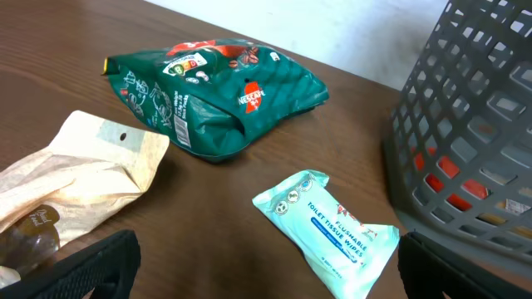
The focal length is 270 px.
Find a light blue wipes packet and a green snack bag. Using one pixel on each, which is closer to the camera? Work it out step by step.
Light blue wipes packet: pixel (347, 247), depth ≈ 22.0 cm
Green snack bag: pixel (211, 90), depth ≈ 27.6 cm
Depths: 22.0 < 27.6
Closer: light blue wipes packet
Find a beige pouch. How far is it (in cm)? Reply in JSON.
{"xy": [72, 183], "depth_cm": 19.2}
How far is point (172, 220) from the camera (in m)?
0.243
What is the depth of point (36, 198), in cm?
17.4
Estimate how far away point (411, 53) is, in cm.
54.7
